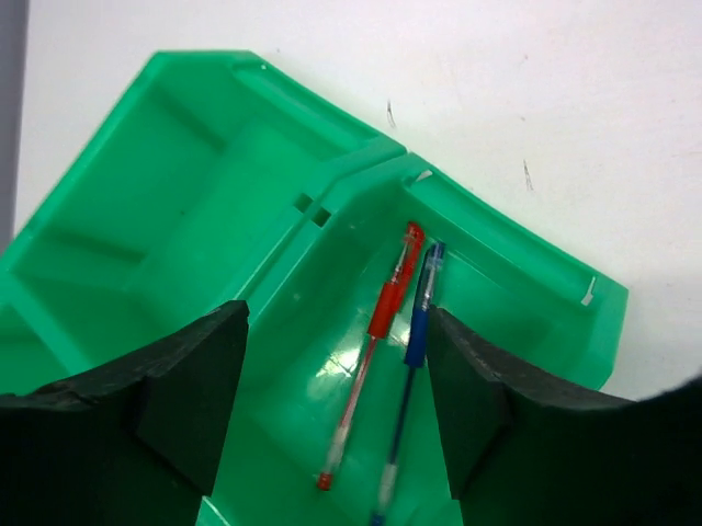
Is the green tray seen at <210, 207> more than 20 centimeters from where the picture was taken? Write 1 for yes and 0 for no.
1

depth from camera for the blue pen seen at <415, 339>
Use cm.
Estimated at 22.4 centimeters.

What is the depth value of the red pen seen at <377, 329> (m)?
I'd say 0.227 meters.

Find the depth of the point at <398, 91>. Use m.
Maybe 0.259 meters.

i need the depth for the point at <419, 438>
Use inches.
Somewhere near 8.8 inches.

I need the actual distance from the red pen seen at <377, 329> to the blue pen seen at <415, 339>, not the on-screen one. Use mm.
They're about 20 millimeters apart.

